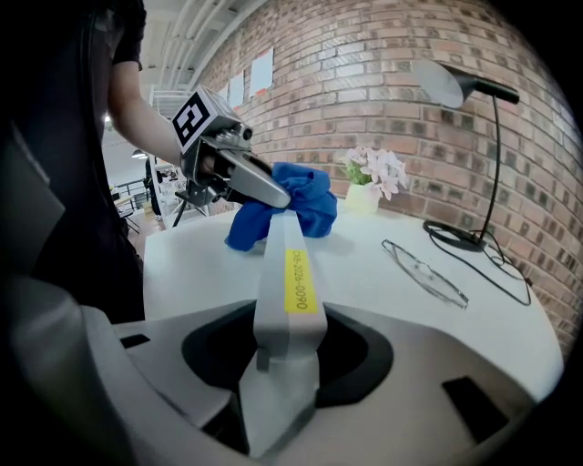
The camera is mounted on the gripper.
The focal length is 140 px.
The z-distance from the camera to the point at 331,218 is 18 cm.
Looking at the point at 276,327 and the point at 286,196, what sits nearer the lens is the point at 276,327.
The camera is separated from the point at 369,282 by 14 cm.
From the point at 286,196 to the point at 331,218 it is 7 cm.
